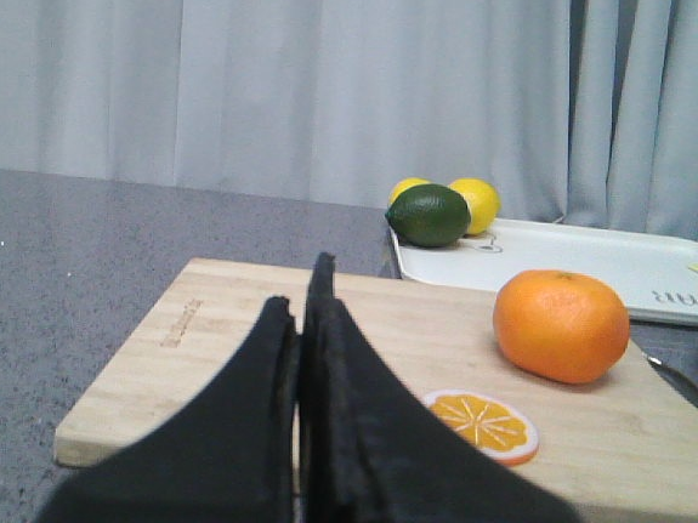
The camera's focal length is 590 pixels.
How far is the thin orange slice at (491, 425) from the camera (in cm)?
29.2
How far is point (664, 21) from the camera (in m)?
0.73
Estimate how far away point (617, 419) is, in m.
0.32
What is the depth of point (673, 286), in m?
0.58
